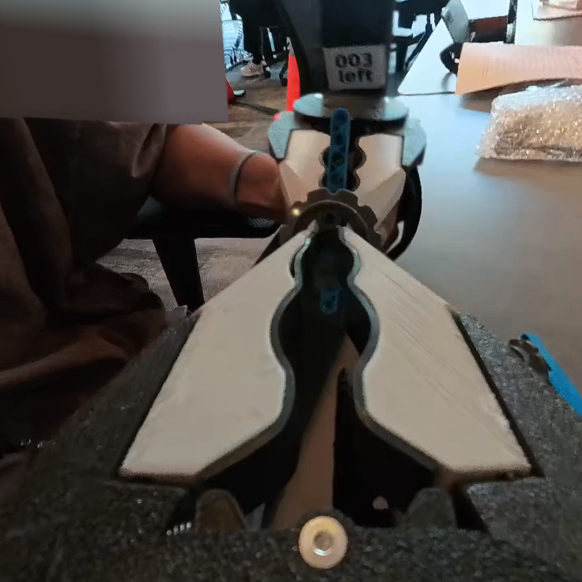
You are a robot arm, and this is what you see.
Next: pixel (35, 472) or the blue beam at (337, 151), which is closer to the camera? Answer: Pixel (35, 472)
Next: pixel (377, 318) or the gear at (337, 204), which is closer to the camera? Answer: Pixel (377, 318)
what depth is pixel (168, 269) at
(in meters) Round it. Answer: 0.58 meters
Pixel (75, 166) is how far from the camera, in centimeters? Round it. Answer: 38 centimeters
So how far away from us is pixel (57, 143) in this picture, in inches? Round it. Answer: 14 inches
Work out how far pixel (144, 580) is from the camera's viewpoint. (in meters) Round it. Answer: 0.05 meters
